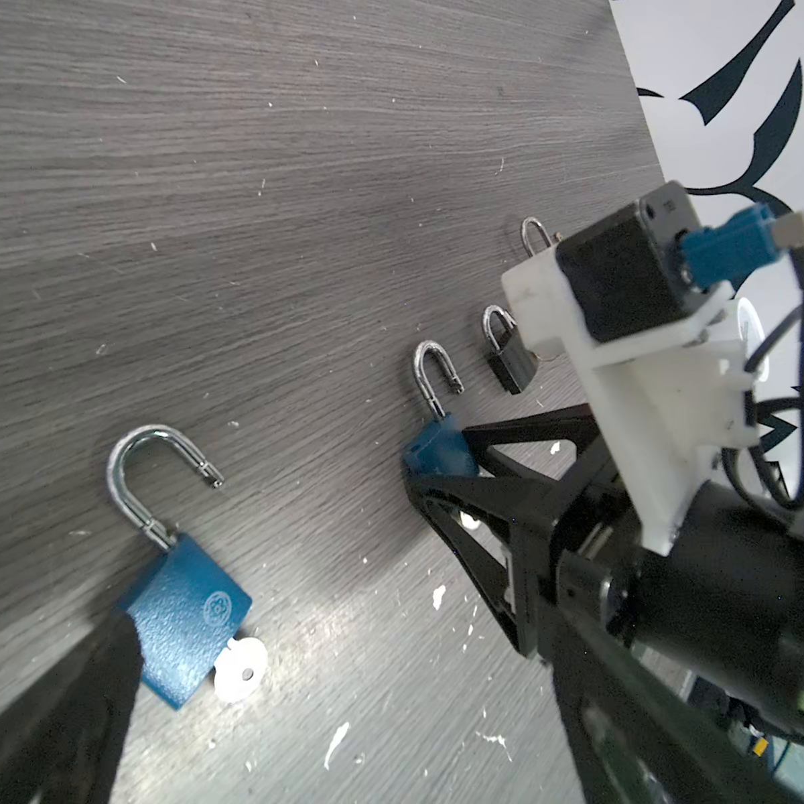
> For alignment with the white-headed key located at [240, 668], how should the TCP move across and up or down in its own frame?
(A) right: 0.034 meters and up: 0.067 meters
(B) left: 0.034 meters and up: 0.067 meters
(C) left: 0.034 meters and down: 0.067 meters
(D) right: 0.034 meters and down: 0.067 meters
C
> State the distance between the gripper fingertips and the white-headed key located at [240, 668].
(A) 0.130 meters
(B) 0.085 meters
B
